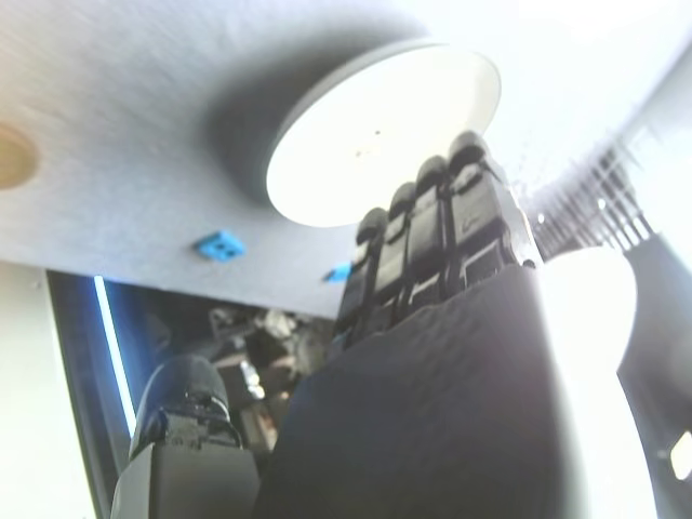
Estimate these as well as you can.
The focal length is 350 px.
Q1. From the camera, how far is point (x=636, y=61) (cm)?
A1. I'd say 36.7 cm.

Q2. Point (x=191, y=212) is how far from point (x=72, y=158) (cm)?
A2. Close to 9.3 cm.

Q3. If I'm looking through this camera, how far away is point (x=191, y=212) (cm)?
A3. Approximately 27.7 cm.

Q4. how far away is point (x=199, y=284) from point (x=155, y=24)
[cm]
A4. Straight line: 29.1 cm.

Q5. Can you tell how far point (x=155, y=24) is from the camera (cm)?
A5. I'd estimate 14.9 cm.

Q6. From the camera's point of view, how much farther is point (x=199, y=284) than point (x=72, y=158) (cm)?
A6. Looks like 20.9 cm.

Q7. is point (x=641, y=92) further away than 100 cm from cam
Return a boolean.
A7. False

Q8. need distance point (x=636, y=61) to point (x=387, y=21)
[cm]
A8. approx 32.9 cm

